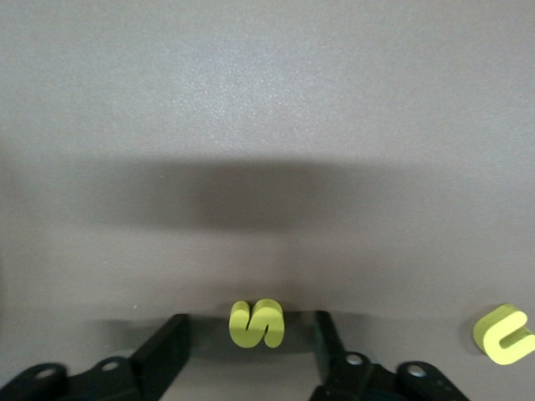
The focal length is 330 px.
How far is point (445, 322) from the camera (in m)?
0.153
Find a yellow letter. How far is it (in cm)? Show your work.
Location: (266, 322)
Opposite edges: (229, 323), (283, 323)
Size in the image = 283 − 229 = 54 px
Physical size ≈ 2.4 cm
Depth = focal length × physical size ÷ size in the image = 330 × 2.4 ÷ 54 = 14.7 cm
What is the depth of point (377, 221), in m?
0.142
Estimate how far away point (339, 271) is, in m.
0.145
